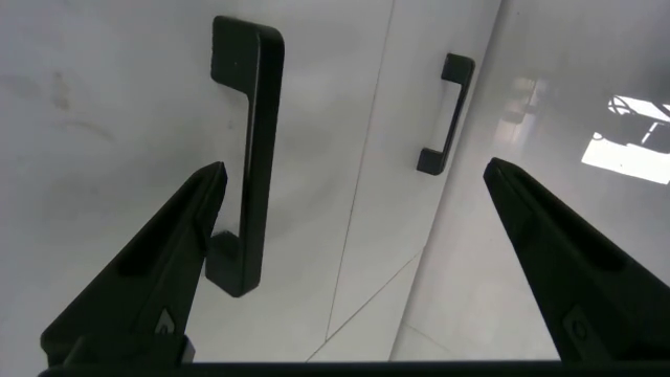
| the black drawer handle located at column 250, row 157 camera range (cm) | 11.5 |
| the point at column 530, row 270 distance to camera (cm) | 10.1 |
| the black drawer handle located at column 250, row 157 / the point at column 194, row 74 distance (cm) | 3.2 |
